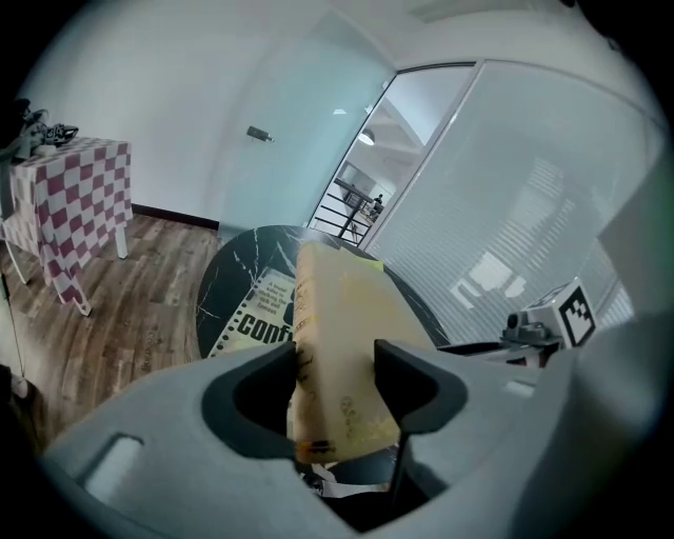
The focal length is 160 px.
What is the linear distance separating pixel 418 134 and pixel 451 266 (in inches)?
86.02

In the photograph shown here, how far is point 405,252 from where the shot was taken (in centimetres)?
81.5

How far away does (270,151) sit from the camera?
111.2cm

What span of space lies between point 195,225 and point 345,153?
166.5 cm

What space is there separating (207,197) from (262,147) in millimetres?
640

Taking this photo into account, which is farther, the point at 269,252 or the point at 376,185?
the point at 376,185

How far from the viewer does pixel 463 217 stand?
599 millimetres

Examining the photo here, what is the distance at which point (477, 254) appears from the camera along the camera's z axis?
544 millimetres

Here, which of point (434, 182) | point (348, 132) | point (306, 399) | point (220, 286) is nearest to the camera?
point (306, 399)

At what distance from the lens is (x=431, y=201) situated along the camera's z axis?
0.729 metres

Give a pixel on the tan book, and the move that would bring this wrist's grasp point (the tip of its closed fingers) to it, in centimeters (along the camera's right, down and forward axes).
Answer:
(340, 338), offset (-0.5, -0.3, -0.6)

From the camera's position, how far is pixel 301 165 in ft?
4.333

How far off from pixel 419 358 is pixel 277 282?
258mm

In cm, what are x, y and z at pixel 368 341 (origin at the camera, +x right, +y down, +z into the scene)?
(2.4, 5.6, 11.1)

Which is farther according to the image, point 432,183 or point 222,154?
point 222,154

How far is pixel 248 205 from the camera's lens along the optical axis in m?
1.320

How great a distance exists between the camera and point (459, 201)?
61.5 cm

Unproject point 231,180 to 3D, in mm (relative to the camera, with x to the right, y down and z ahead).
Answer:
(-902, -737, 1113)
